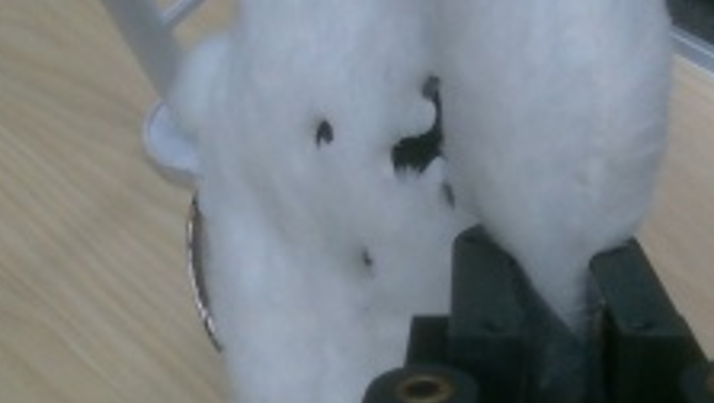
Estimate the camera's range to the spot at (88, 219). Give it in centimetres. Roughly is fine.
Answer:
roughly 38 cm
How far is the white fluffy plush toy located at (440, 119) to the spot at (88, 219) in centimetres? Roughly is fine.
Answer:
roughly 32 cm
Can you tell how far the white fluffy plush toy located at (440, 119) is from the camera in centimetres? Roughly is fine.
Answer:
roughly 10 cm
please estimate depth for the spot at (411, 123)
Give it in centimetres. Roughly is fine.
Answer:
roughly 10 cm
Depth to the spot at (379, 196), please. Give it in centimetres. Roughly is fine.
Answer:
roughly 11 cm
